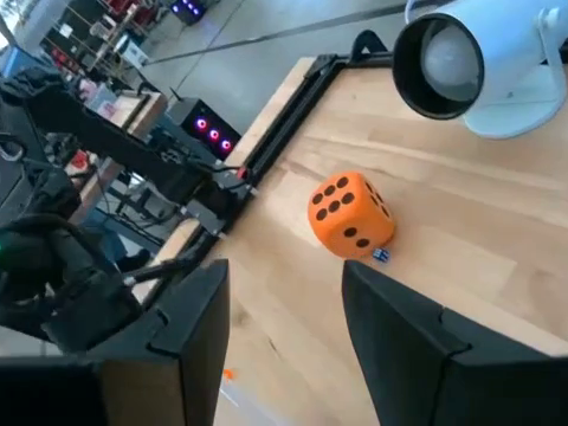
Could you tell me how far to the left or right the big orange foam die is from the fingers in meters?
right by 0.098
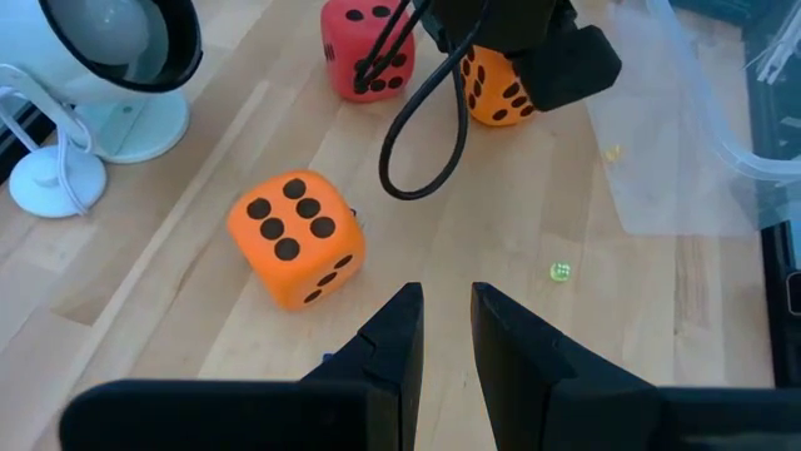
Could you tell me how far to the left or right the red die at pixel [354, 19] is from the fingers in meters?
left by 0.063
